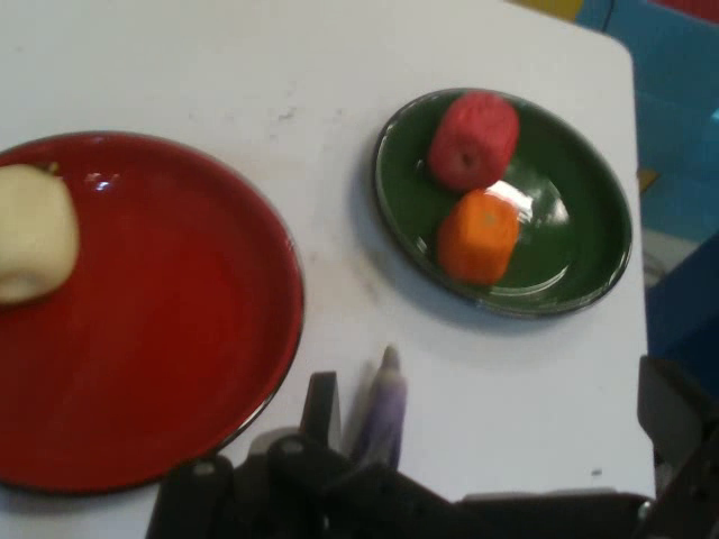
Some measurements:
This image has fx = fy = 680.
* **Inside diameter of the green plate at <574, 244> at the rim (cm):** 21.2 centimetres
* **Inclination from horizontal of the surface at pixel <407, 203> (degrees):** 12°
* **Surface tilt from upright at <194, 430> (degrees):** 66°
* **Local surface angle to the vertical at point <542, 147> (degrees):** 50°
